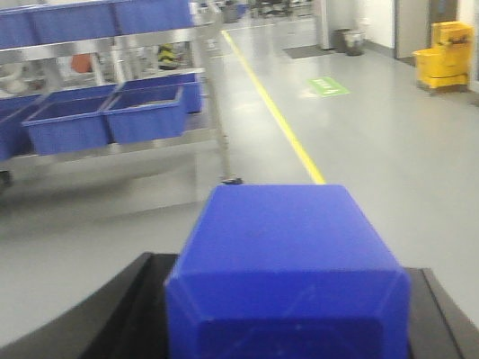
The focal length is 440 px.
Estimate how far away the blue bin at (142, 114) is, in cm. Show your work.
Actual size ≈ 35.9 cm
Endpoints: (107, 119), (184, 109)
Size in the image = √((184 − 107)² + (119 − 109)²) = 78 px
Depth = focal length × actual size / size in the image = 440 × 35.9 / 78 = 202.5 cm
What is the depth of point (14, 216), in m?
2.408
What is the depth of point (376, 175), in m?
2.382
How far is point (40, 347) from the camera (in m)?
0.073
